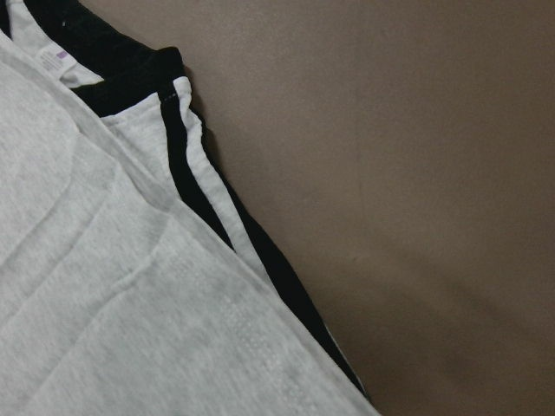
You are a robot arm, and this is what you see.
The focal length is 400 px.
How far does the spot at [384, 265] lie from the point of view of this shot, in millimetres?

174 millimetres

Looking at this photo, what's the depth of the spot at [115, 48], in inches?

9.2 inches

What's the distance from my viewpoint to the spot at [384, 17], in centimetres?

19.8 centimetres

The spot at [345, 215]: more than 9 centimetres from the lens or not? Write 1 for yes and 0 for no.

1

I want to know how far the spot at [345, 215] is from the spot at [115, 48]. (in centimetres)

16.7 centimetres

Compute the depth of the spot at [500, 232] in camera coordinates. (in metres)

0.165 metres

